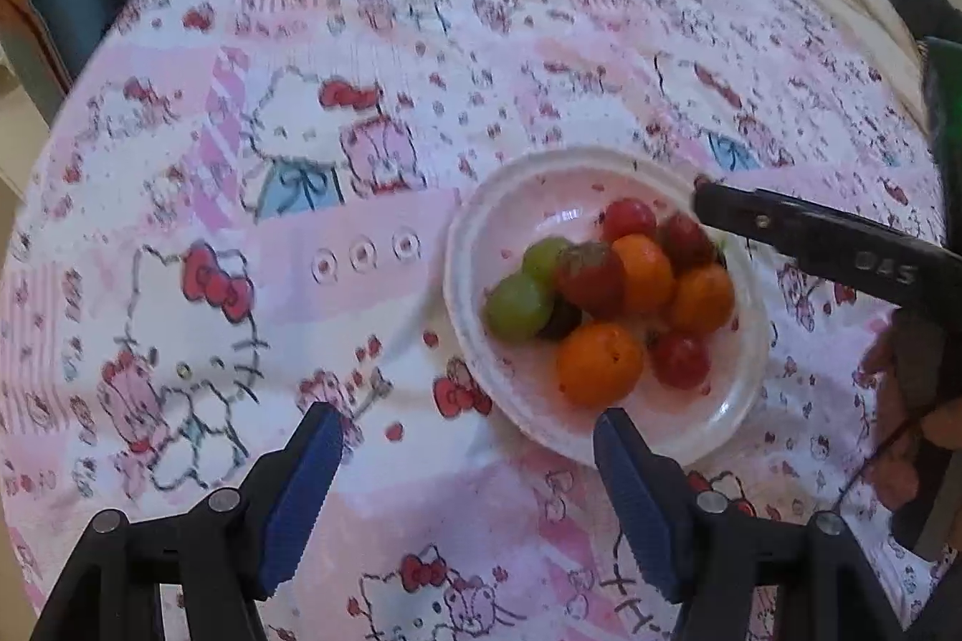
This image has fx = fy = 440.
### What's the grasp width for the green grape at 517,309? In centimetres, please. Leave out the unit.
3.4

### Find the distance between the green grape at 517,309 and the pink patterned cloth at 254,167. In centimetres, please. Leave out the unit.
17.3

